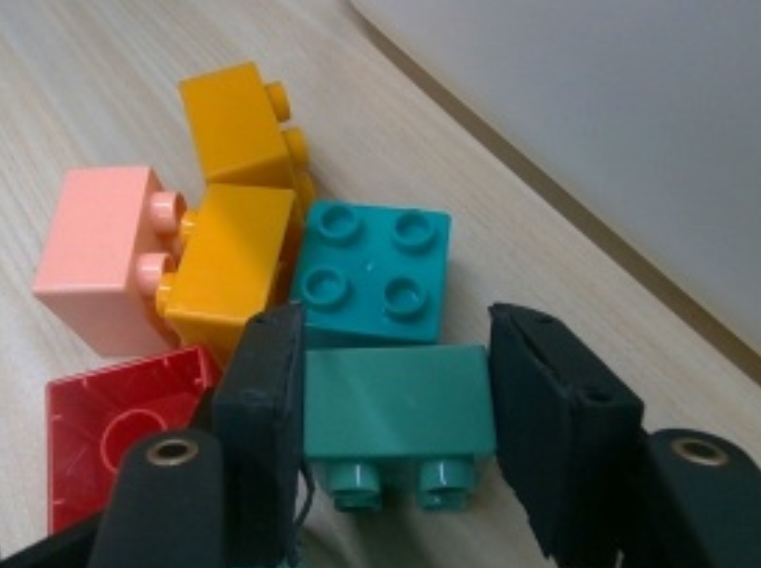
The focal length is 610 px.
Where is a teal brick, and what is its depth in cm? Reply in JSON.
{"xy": [374, 274], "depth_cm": 12.6}
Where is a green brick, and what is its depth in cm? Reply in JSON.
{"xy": [397, 405], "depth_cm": 8.6}
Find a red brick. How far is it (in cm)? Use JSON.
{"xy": [110, 430], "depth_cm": 11.2}
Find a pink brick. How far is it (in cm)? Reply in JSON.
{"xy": [104, 257], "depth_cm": 11.9}
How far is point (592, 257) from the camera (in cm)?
14.6
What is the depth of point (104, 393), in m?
0.117
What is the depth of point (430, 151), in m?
0.166
